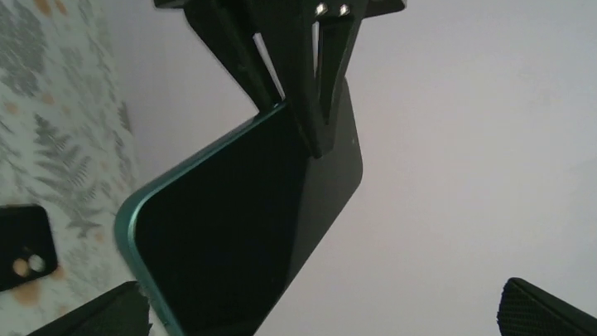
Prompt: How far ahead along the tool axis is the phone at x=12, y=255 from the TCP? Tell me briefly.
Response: 192 millimeters in the pointing direction.

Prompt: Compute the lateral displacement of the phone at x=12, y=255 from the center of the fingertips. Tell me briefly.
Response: From here, 302 millimeters left.

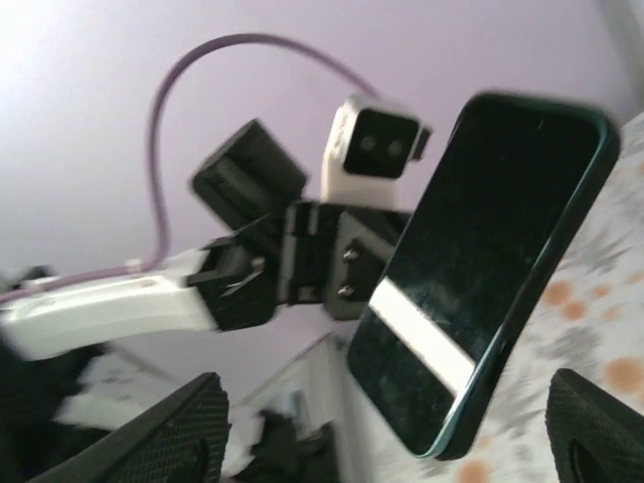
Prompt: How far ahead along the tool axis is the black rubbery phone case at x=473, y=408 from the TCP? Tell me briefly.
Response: 49 millimeters in the pointing direction.

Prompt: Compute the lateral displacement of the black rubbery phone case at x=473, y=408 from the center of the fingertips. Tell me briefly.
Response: From here, 31 millimeters right.

